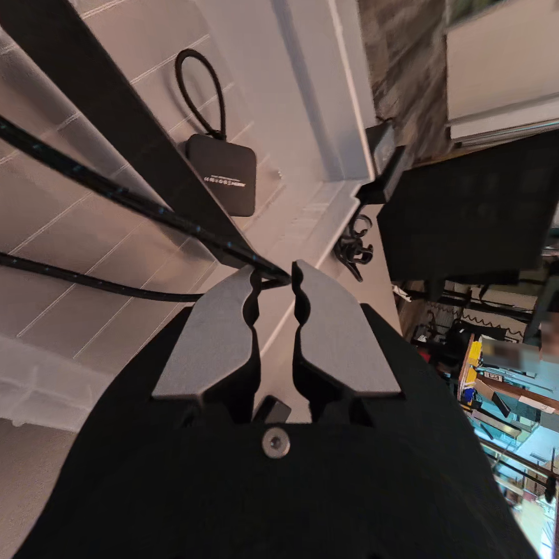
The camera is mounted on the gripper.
The vector from the surface at [243, 237] to the black square switch at [224, 175] has a length of 8 centimeters.
The depth of the black square switch at [224, 175] is 20 centimeters.
Relative to the camera, the surface at [243, 237] sits at a depth of 16 centimeters.
The surface at [335, 278] sits 42 centimeters from the camera.
